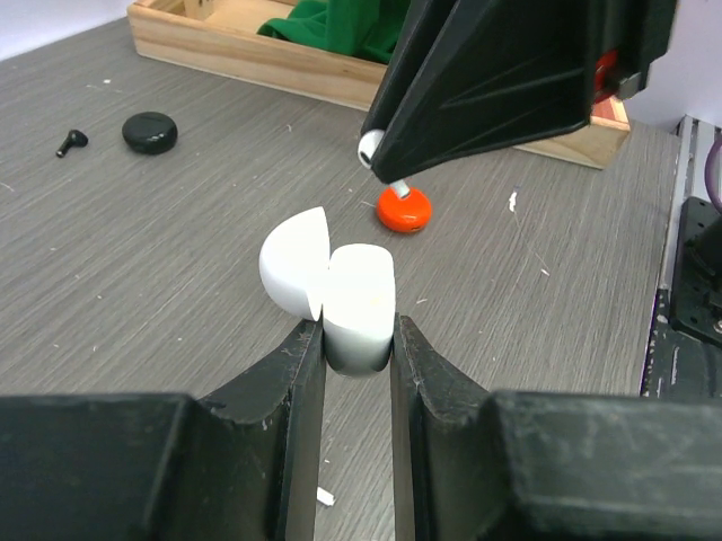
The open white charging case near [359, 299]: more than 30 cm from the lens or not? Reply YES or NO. NO
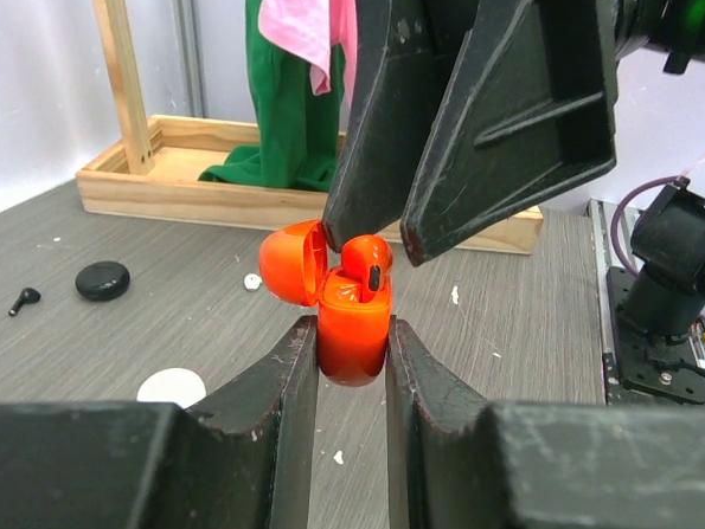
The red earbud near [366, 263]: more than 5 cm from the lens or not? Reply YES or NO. YES
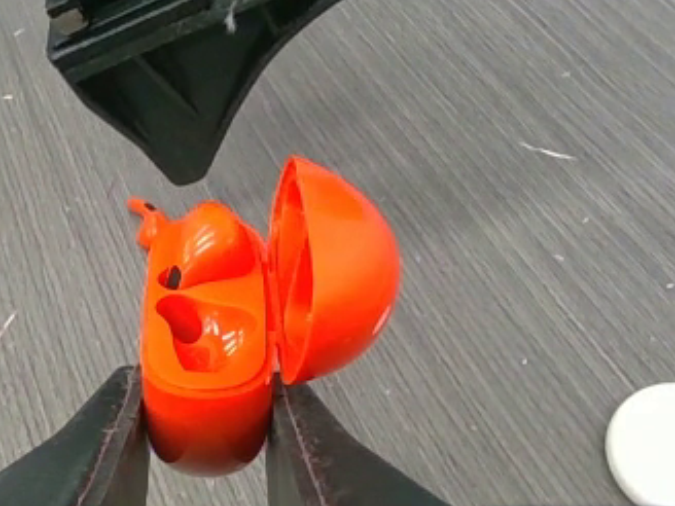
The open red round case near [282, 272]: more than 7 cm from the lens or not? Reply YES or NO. YES
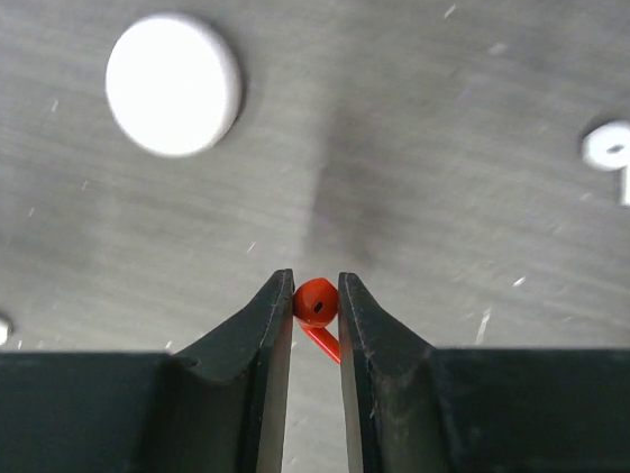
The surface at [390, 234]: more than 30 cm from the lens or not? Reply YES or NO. NO
